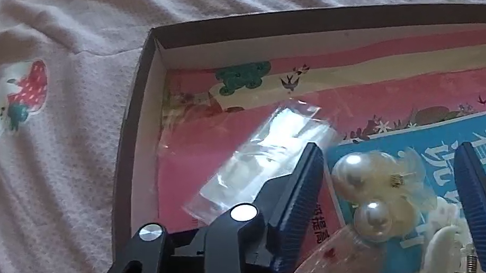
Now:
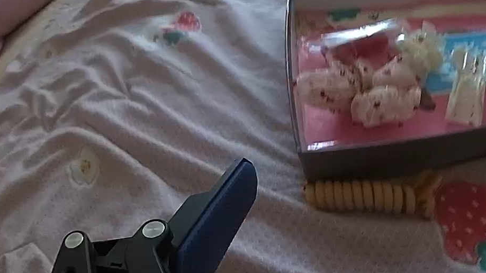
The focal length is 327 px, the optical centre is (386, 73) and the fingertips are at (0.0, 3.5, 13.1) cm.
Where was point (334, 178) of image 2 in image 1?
out of view
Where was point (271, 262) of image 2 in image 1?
out of view
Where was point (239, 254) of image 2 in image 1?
out of view
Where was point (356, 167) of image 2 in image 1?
out of view
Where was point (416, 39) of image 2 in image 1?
[367, 164]
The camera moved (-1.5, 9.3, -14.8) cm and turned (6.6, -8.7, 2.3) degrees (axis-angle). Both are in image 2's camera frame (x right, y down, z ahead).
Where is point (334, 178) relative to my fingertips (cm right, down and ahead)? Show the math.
Same point in image 1: out of view, so can't triangulate
Estimated depth ≈ 18.2 cm
Right of the camera ≈ -3.0 cm
Down from the camera ≈ 6.1 cm
Offset = (right, down, depth) - fingertips = (-3.0, 6.1, 18.2) - (0.0, 3.5, 13.1) = (-3.0, 2.6, 5.1) cm
Between the fingers? no
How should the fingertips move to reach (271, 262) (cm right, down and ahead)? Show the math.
Same point in image 1: out of view, so can't triangulate
Estimated depth ≈ 13.7 cm
Right of the camera ≈ -5.8 cm
Down from the camera ≈ 9.5 cm
Offset = (right, down, depth) - fingertips = (-5.8, 9.5, 13.7) - (0.0, 3.5, 13.1) = (-5.8, 6.0, 0.6) cm
Between the fingers? no
